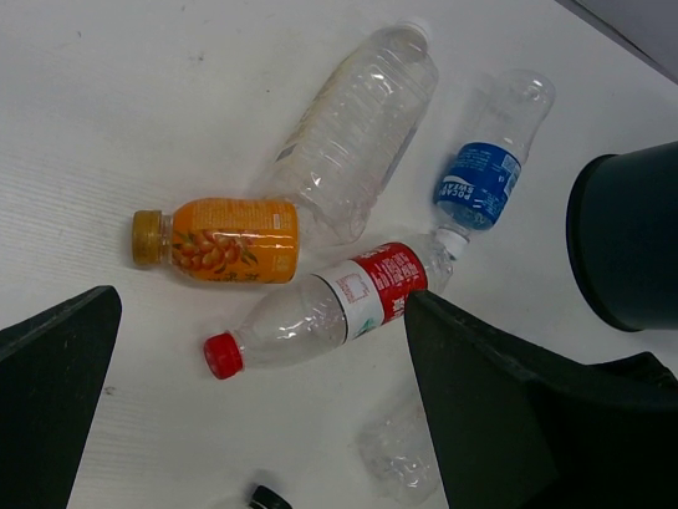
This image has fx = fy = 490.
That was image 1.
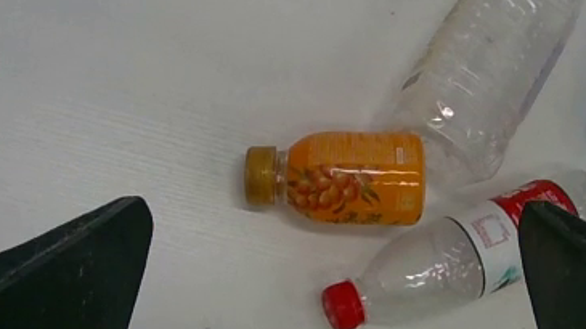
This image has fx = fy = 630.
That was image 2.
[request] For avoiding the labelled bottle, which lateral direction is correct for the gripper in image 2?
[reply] left
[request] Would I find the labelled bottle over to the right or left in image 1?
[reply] left
